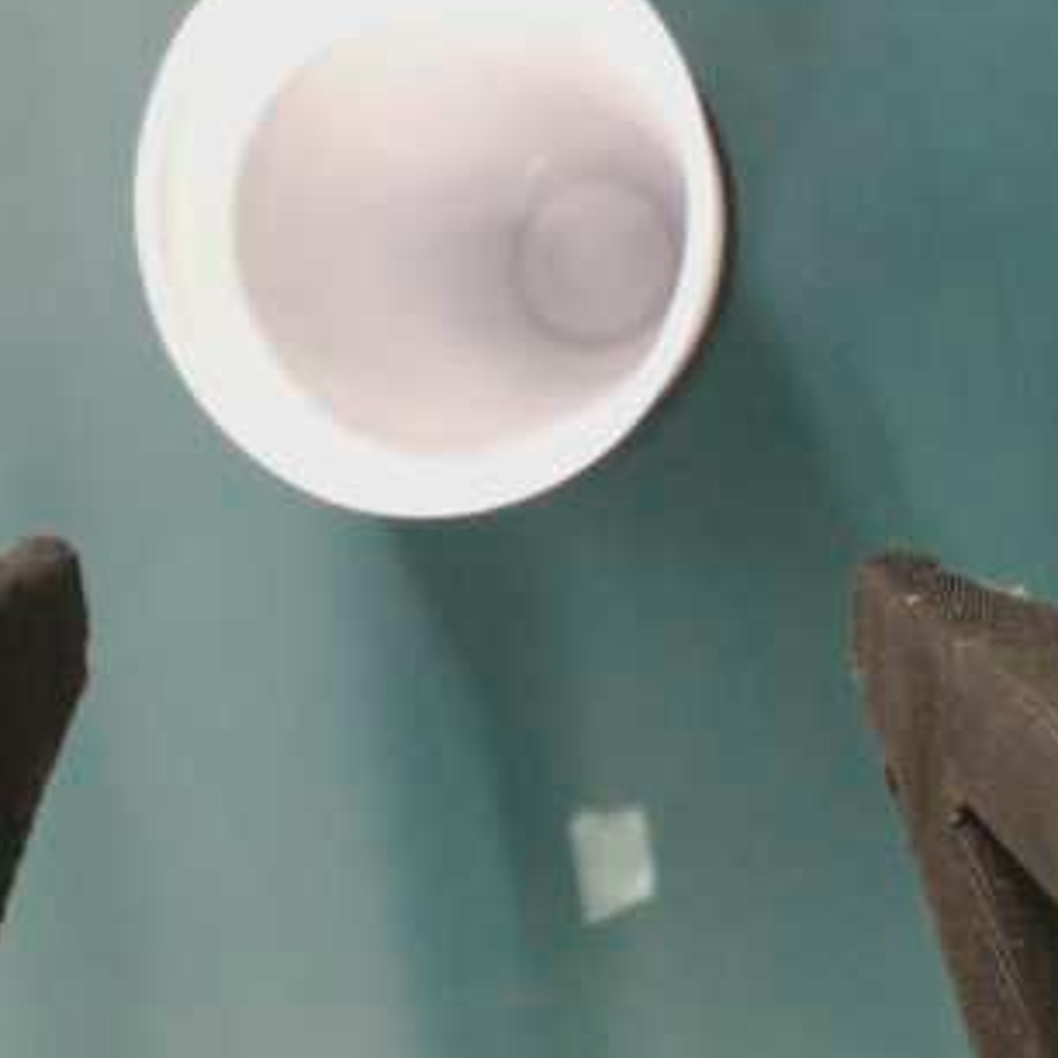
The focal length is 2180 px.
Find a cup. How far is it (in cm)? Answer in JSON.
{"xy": [433, 216], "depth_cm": 32.8}
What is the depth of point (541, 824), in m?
0.361
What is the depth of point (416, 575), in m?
0.362
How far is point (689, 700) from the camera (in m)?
0.359
